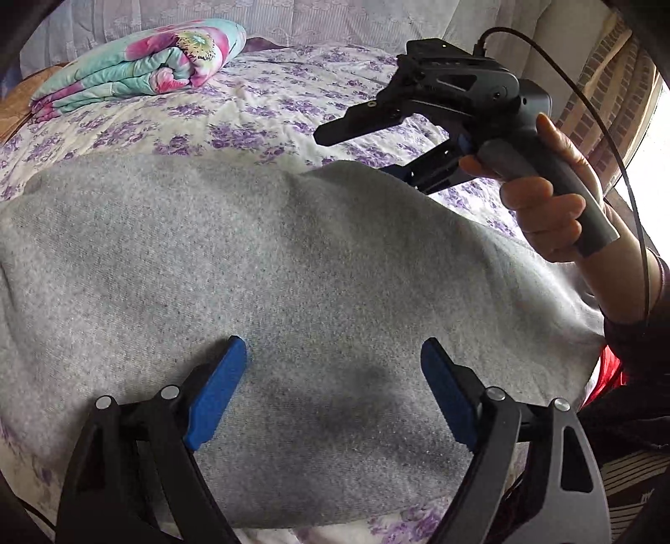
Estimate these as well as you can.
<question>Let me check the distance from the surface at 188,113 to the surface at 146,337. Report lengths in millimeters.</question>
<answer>279</answer>
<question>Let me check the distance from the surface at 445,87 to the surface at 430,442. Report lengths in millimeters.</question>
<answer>189</answer>
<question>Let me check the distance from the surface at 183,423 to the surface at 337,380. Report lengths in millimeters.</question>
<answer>71</answer>
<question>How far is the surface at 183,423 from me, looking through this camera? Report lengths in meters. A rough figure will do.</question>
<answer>0.06</answer>
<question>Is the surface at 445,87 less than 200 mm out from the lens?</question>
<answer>yes</answer>
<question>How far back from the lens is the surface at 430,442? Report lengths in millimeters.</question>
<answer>100</answer>
